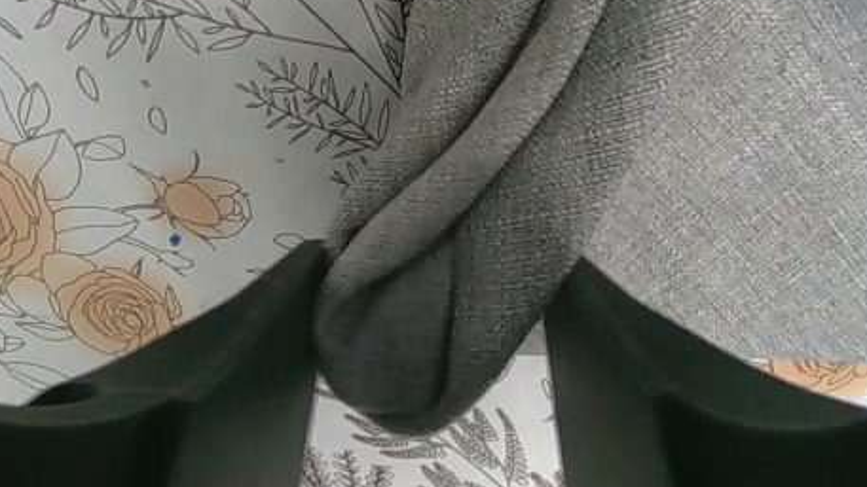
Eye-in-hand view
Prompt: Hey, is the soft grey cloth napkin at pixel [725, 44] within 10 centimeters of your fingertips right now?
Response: yes

